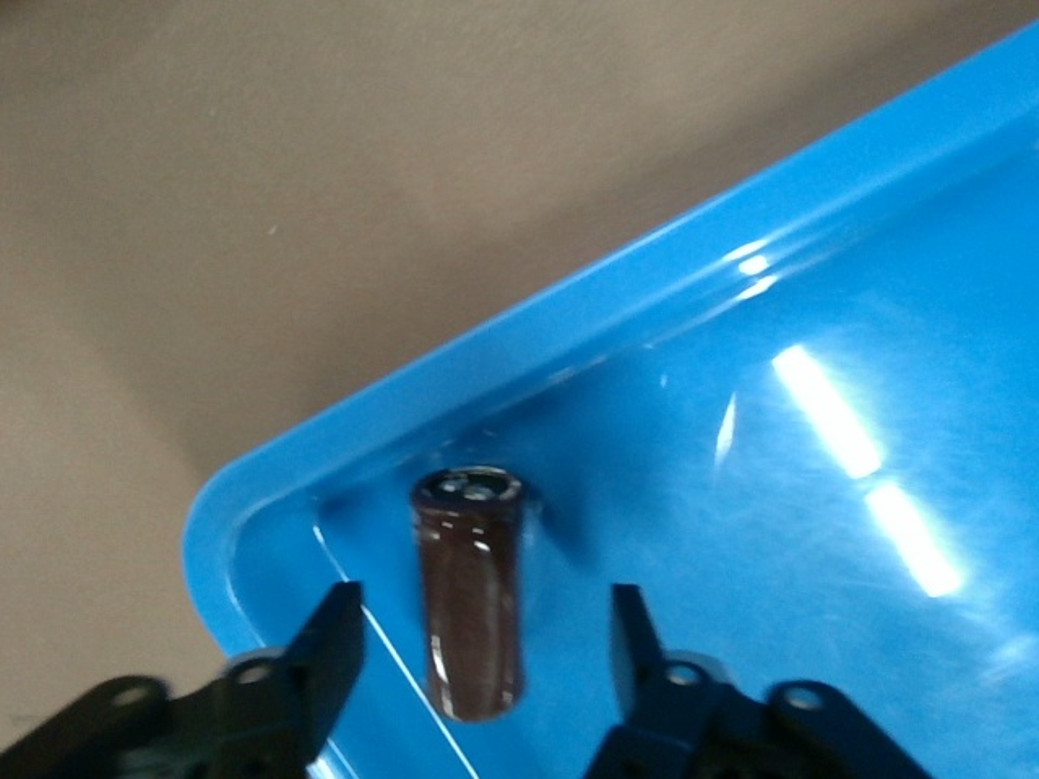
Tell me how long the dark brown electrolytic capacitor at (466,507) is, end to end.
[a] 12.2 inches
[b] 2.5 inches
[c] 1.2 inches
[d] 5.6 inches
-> [b]
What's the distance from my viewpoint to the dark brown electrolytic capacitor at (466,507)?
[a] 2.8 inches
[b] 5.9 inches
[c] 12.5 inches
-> [b]
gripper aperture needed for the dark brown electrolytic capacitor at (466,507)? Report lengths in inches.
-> 0.9 inches
